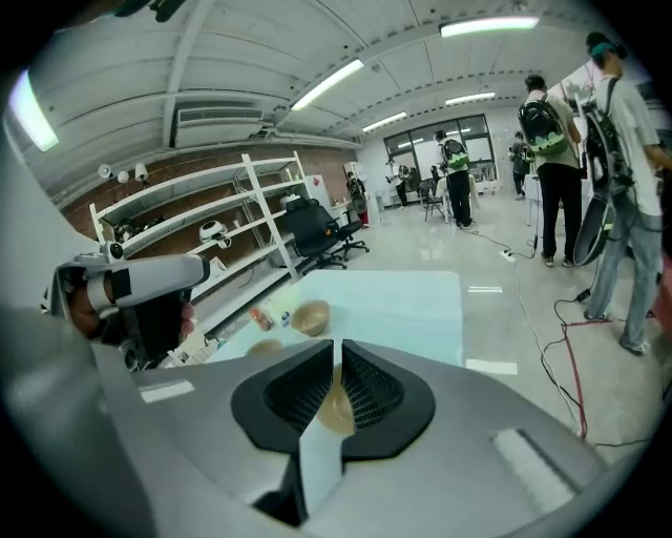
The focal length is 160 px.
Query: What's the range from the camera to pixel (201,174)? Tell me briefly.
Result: Estimated at 1.40 m.
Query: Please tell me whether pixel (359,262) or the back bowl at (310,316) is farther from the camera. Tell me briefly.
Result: My answer is pixel (359,262).
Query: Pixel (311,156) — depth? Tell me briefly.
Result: It's about 3.62 m away.
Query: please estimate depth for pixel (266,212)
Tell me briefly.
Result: It's 2.12 m away.
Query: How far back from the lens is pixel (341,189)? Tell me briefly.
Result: 4.57 m or so.
